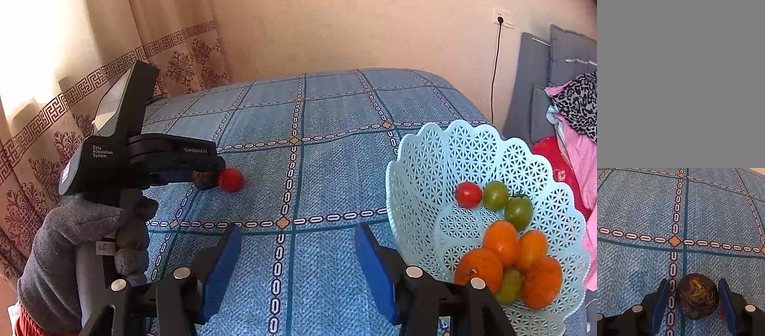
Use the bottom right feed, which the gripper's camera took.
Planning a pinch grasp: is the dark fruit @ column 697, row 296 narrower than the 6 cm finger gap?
Yes

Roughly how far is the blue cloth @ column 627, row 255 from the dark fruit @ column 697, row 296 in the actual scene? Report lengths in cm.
Approximately 7.8 cm

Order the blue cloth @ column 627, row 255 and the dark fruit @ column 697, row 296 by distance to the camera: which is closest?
The dark fruit

